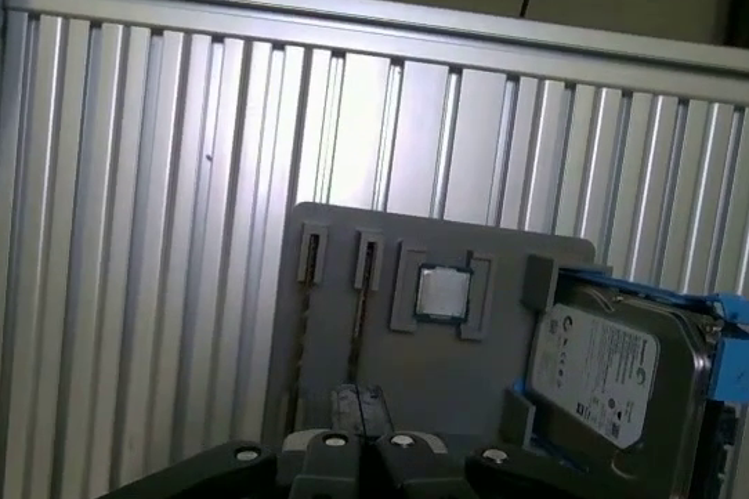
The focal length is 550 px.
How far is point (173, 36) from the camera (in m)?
0.353
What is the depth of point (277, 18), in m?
0.358
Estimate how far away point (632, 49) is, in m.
0.360
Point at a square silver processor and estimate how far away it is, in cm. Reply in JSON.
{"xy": [442, 290], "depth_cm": 35.2}
